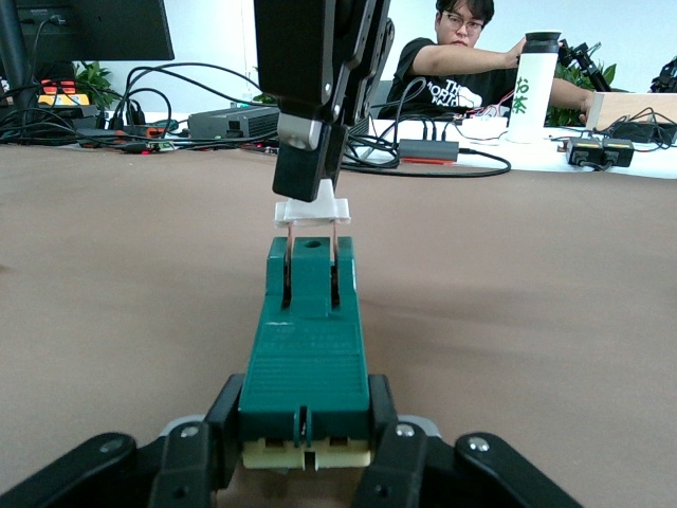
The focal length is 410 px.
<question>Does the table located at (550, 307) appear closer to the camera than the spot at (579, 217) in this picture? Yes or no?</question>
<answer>Yes</answer>
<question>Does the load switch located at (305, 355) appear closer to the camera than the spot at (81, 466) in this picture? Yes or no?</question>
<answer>No</answer>
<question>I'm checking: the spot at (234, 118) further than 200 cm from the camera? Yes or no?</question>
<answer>No</answer>
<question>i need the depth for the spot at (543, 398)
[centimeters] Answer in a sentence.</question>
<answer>The spot at (543, 398) sits 17.9 cm from the camera.</answer>
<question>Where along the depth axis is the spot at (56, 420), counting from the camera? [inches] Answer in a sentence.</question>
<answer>The estimated depth of the spot at (56, 420) from the camera is 6.5 in.</answer>
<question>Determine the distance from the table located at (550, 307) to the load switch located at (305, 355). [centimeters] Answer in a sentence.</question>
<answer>As the crow flies, the table located at (550, 307) to the load switch located at (305, 355) is 16.9 cm.</answer>
